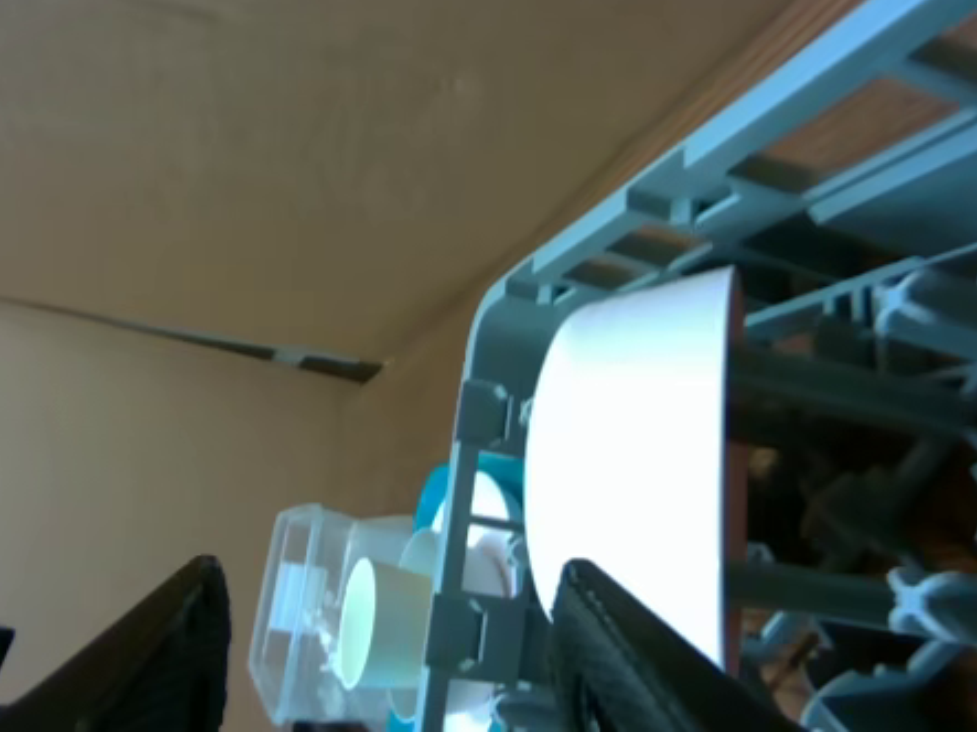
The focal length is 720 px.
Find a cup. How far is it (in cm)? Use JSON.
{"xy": [387, 600], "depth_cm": 42.7}
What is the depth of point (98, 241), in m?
0.72
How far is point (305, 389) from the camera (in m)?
1.28
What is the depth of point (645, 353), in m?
0.19
